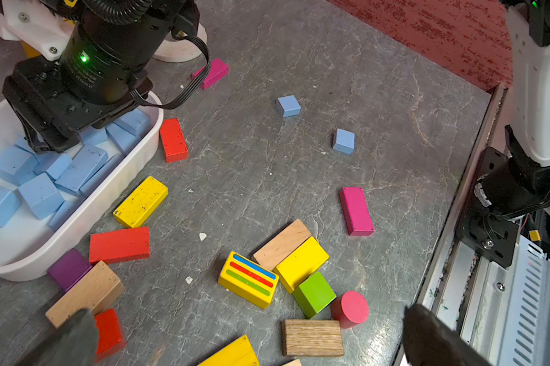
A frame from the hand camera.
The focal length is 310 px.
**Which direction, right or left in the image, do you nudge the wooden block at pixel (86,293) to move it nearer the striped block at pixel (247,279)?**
right

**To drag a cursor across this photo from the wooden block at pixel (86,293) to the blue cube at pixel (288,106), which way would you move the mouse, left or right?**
right

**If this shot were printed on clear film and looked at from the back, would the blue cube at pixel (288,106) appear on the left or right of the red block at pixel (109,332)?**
left

